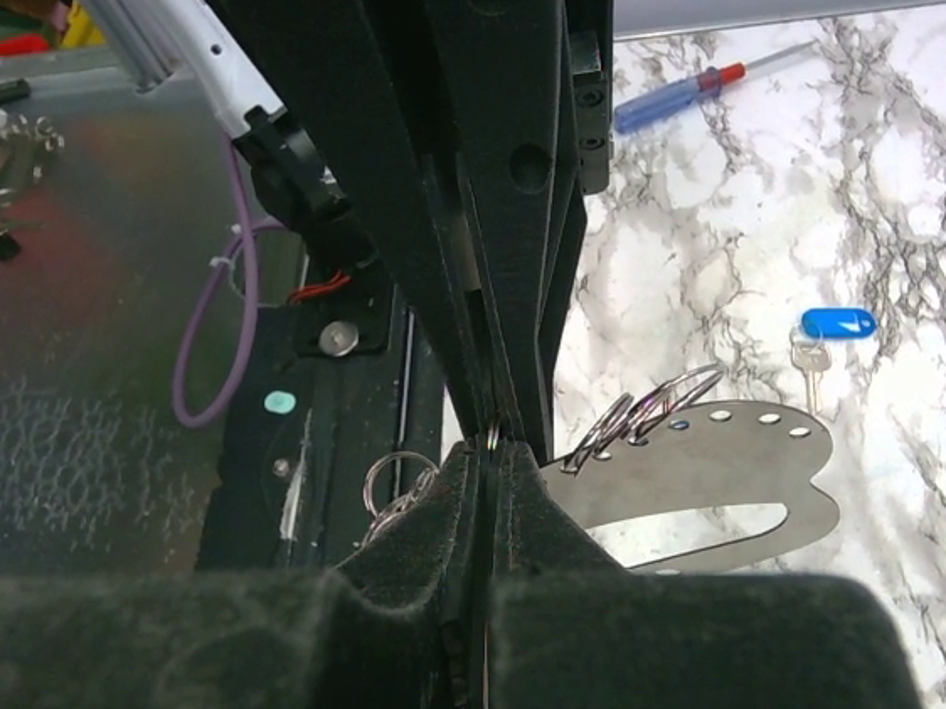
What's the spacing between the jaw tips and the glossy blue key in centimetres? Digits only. 35.7
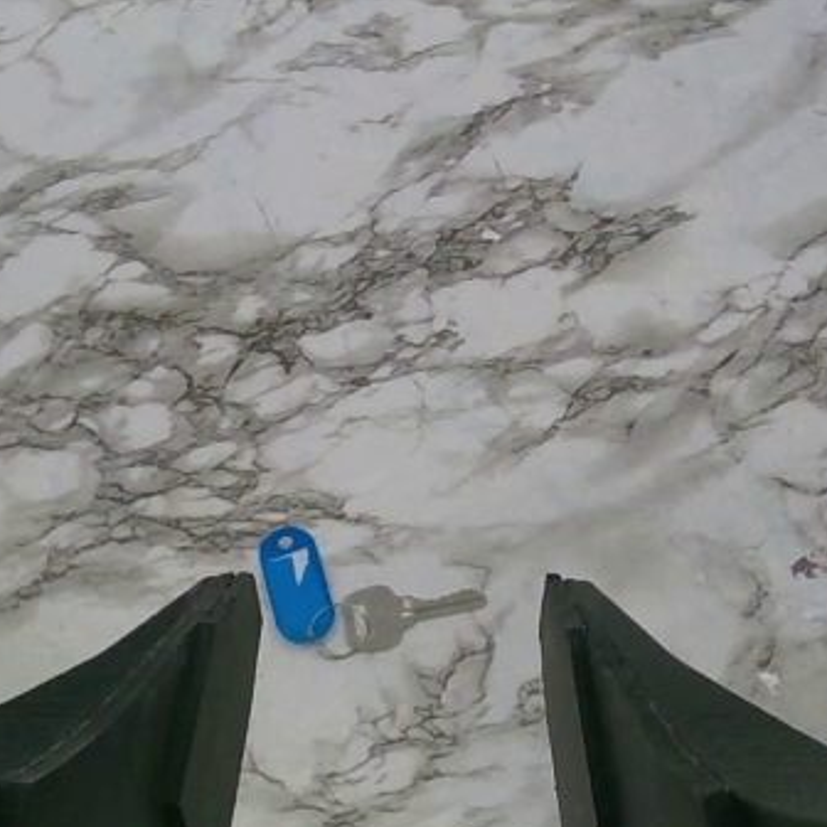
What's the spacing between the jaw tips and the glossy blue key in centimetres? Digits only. 22.5
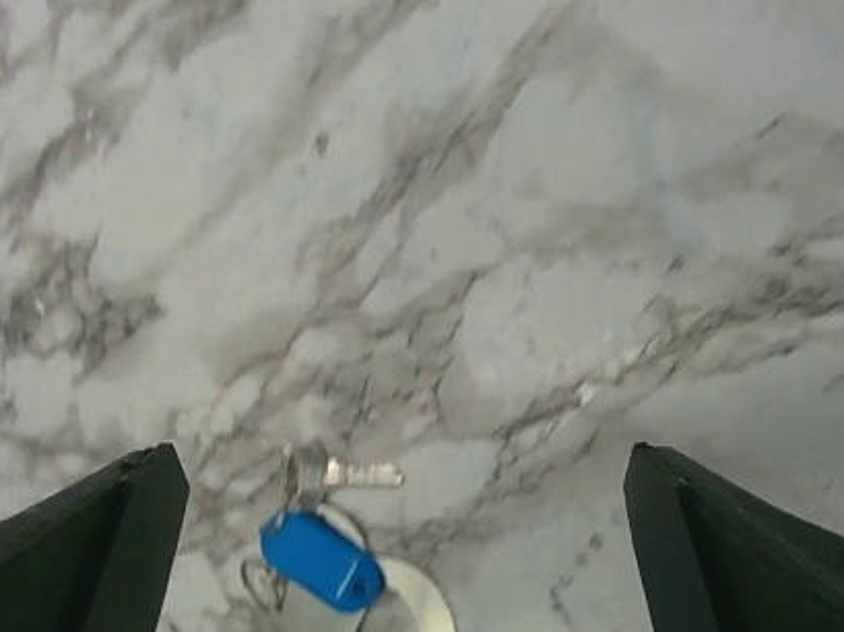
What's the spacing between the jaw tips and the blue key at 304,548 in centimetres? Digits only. 15.0
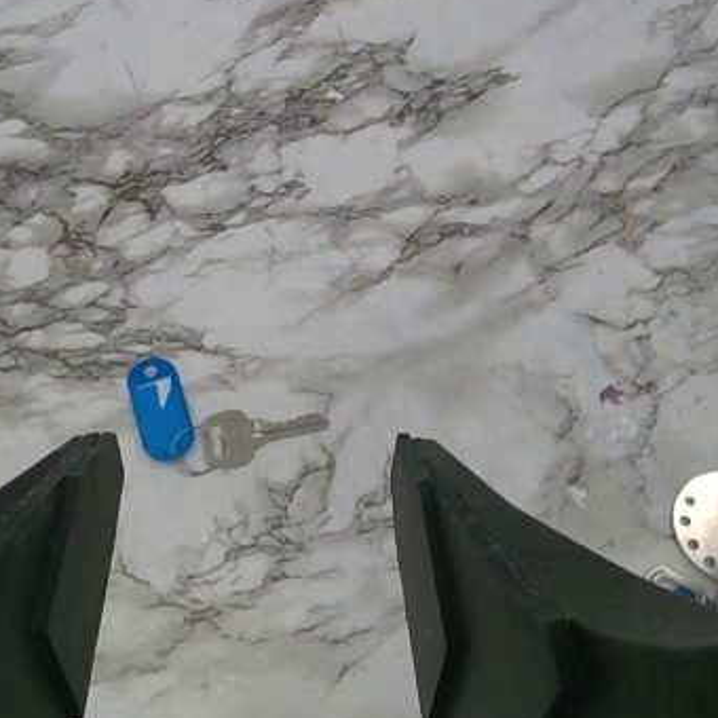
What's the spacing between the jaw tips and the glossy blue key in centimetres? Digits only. 21.3
